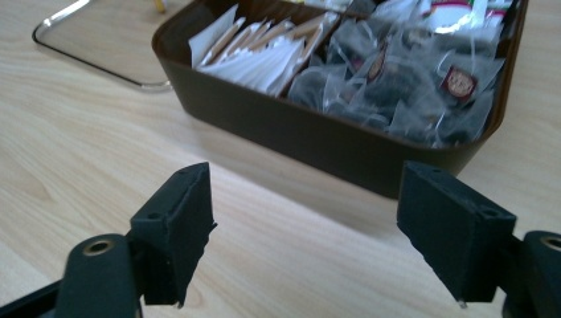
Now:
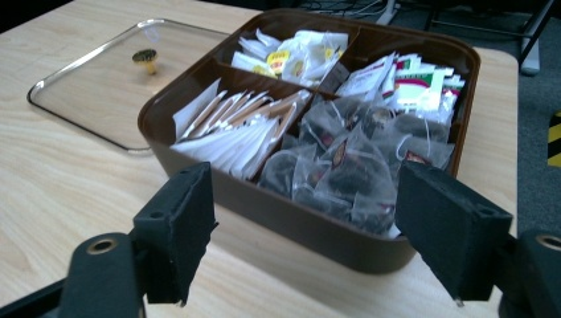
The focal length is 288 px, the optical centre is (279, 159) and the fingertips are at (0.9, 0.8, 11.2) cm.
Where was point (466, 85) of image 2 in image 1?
[514, 5]
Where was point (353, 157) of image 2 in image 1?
[392, 68]
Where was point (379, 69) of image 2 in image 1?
out of view
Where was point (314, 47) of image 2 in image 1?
out of view
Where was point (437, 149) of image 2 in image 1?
[483, 66]
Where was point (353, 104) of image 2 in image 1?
[386, 25]
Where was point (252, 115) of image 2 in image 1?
[274, 39]
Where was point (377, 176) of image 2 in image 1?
[420, 89]
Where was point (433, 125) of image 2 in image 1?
[478, 42]
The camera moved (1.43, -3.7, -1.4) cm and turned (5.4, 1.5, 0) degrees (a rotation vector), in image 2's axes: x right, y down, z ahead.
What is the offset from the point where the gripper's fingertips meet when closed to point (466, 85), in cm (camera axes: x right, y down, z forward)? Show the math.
Same point in image 1: (514, 5)
Lens distortion: small
With the camera's turn undone = (514, 5) rotated by (-5.4, -1.5, 0) degrees = (492, 41)
Parallax in y = 41 − 85 = -44 px
Pixels from centre = 41 − 159 = -118 px
Depth = (focal length × move down − pixels from centre × move ahead) / parallax = (288 × (-3.7) − (-118) × (-1.4)) / (-44) = (-1065.6 − 165.2) / (-44) = -1230.8 / (-44) = 28.0 cm
Right of the camera ≈ 18.4 cm
Down from the camera ≈ -7.3 cm
Offset = (right, down, depth) − fingertips = (18.4, -7.3, 28.0) − (0.9, 0.8, 11.2) = (17.5, -8.1, 16.8) cm
Between the fingers? no
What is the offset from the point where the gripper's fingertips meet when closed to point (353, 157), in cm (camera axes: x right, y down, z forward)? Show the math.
Same point in image 1: (392, 68)
Lens distortion: small
With the camera's turn undone = (392, 68) rotated by (-5.4, -1.5, 0) degrees = (381, 98)
Parallax in y = 98 − 157 = -59 px
Pixels from centre = 98 − 159 = -61 px
Depth = (focal length × move down − pixels from centre × move ahead) / parallax = (288 × (-3.7) − (-61) × (-1.4)) / (-59) = (-1065.6 − 85.4) / (-59) = -1151 / (-59) = 19.5 cm
Right of the camera = (x − centre x) × depth / focal length = (353 − 279) × 19.5 / 288 = 5.0 cm
Down from the camera = (y − centre y) × depth / focal length = (157 − 159) × 19.5 / 288 = -0.1 cm
Offset = (right, down, depth) − fingertips = (5.0, -0.1, 19.5) − (0.9, 0.8, 11.2) = (4.1, -0.9, 8.3) cm
Between the fingers? no
